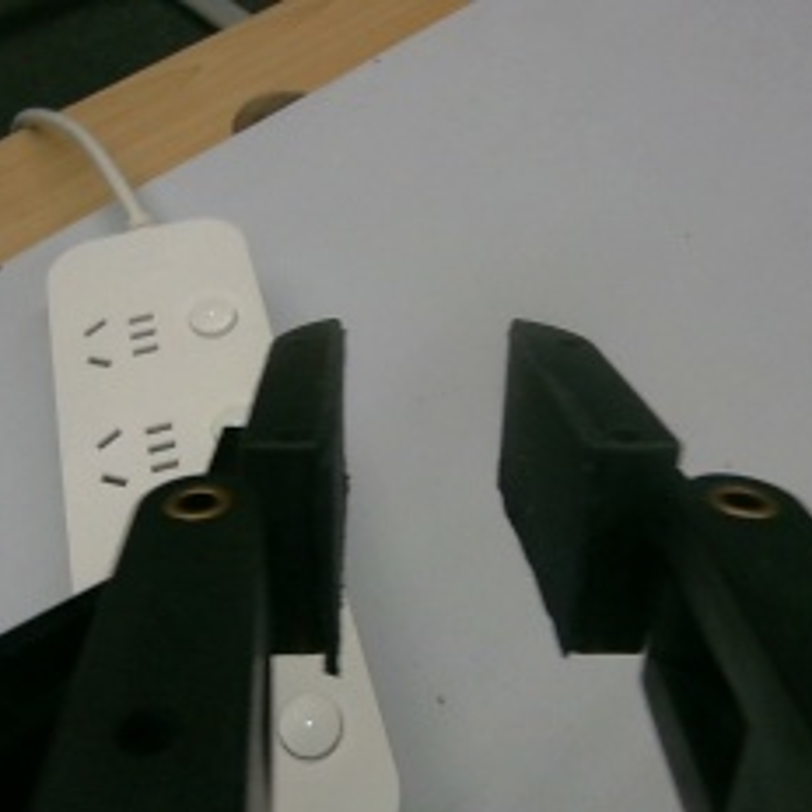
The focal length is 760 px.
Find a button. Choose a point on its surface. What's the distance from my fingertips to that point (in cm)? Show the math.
Where the fingertips would meet: at (404, 387), depth ≈ 10.8 cm
Button: at (313, 726), depth ≈ 17.3 cm
Forward = object depth - fingertip depth = 17.3 - 10.8 = 6.5 cm
Right of the fingertips ≈ -1.8 cm
Down from the fingertips ≈ 7.5 cm
Distance = sqrt(forward^2 + right^2 + down^2) = sqrt(6.5^2 + (-1.8)^2 + 7.5^2) = 10.1 cm
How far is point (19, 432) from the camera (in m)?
0.26
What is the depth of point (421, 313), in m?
0.28
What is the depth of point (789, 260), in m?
0.29
